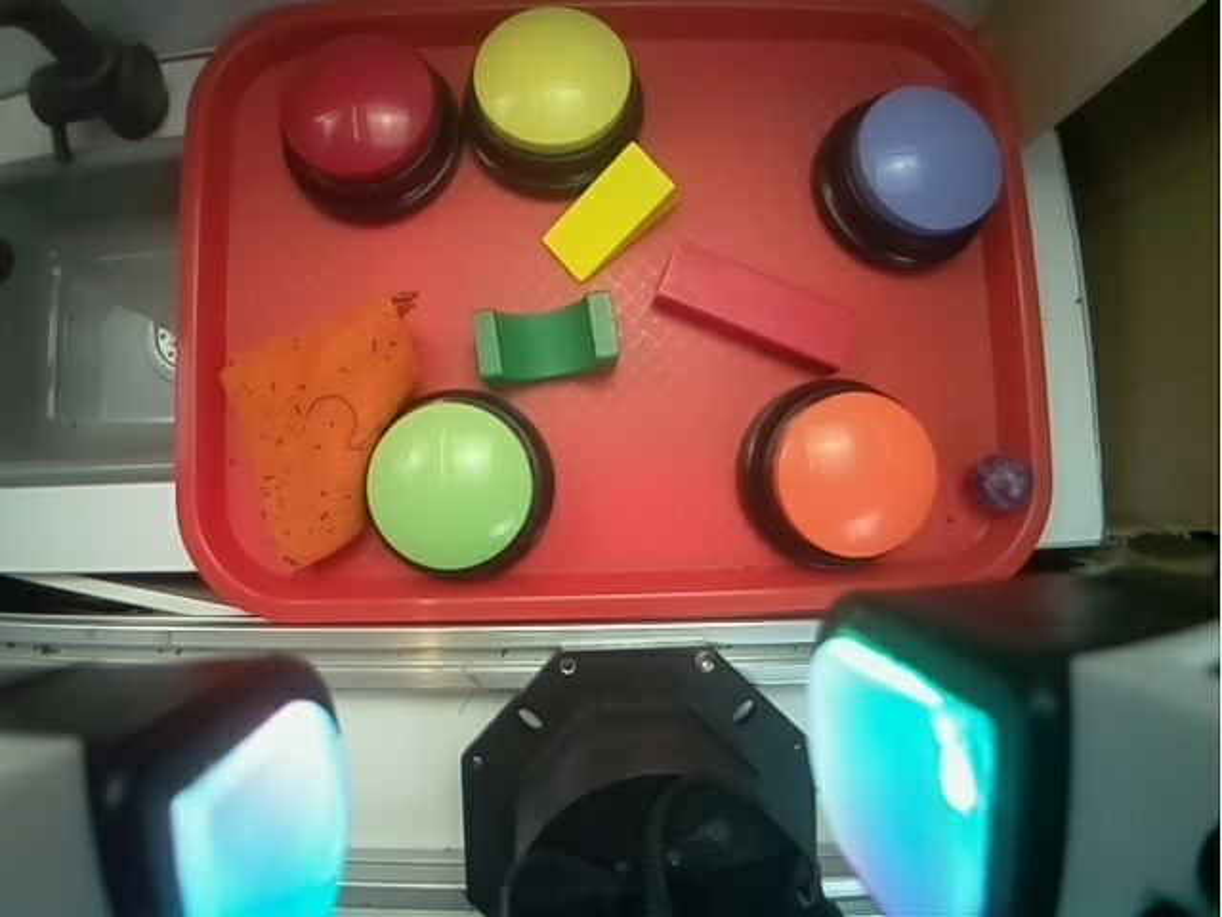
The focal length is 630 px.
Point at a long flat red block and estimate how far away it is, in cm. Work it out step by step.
Location: (757, 306)
Edge pixels: (665, 272), (848, 344)
Apparent size = sqrt((848 - 665)**2 + (344 - 272)**2) = 197 px
Actual size ~ 8.9 cm
Depth = focal length * actual size / apparent size = 630 * 8.9 / 197 = 28.5 cm
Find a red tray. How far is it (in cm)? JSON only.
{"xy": [631, 554], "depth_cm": 29.7}
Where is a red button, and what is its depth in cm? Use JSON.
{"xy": [361, 119], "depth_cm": 26.9}
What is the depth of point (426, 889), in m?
0.285
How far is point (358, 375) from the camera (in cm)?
25.8
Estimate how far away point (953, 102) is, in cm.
27.2
